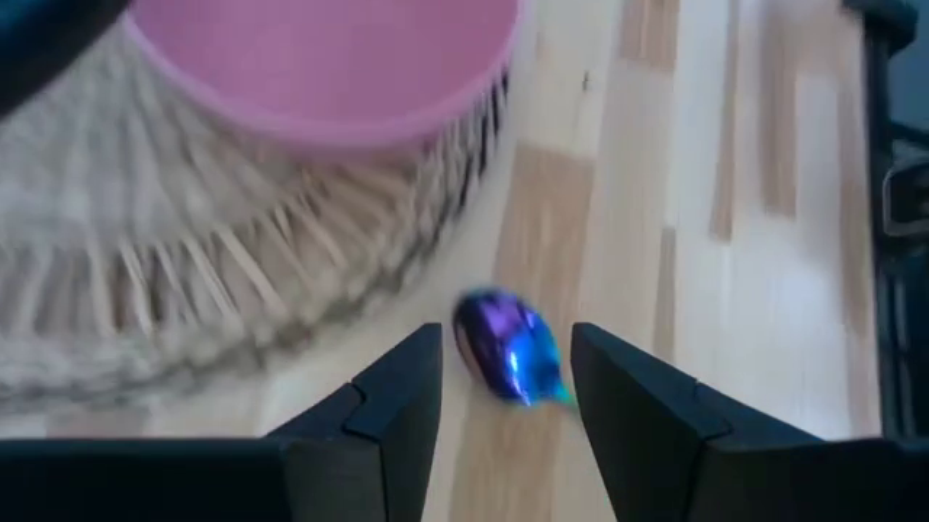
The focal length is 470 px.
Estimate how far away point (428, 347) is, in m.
0.09
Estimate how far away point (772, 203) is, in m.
0.28
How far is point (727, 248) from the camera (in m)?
0.27
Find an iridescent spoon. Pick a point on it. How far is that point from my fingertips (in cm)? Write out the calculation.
Where the fingertips would meet: at (512, 347), depth ≈ 11.0 cm
Iridescent spoon: at (504, 338), depth ≈ 20.2 cm
Forward = object depth - fingertip depth = 20.2 - 11.0 = 9.2 cm
Right of the fingertips ≈ 0.5 cm
Down from the fingertips ≈ 1.2 cm
Total distance = sqrt(forward^2 + right^2 + down^2) = sqrt(9.2^2 + 0.5^2 + 1.2^2) = 9.3 cm
